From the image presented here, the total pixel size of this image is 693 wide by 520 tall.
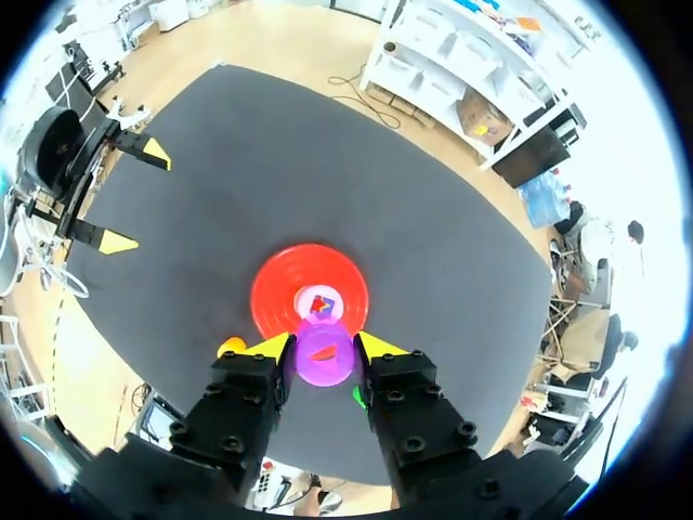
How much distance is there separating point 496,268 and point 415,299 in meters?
0.229

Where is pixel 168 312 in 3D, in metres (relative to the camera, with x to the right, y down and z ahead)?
(-0.267, 0.097, 0.293)

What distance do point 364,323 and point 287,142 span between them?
1.122 ft

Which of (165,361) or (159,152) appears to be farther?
(165,361)

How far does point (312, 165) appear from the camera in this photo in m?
0.380

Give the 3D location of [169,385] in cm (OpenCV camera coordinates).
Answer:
(-27.9, 22.5, 26.7)

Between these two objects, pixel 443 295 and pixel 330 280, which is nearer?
pixel 330 280

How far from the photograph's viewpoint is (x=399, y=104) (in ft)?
4.268

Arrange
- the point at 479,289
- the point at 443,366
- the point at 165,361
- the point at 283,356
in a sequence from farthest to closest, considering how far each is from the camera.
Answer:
1. the point at 479,289
2. the point at 443,366
3. the point at 165,361
4. the point at 283,356

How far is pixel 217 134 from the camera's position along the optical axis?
14.29 inches

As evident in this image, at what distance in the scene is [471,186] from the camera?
1.435 feet

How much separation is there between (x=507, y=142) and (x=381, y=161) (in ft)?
4.575

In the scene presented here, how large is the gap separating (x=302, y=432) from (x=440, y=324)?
30.4 cm

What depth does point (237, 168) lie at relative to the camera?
1.172ft

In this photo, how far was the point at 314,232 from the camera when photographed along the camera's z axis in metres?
0.358

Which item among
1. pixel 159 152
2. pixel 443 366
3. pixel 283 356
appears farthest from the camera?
pixel 443 366

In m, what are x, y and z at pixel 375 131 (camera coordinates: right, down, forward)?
(0.087, -0.250, 0.419)

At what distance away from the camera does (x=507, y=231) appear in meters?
0.436

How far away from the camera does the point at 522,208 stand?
1.360 m

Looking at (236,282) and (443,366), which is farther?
(443,366)

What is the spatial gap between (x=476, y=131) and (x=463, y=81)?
0.376m

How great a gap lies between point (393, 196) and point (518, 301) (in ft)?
1.309

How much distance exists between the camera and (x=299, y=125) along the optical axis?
39.4cm
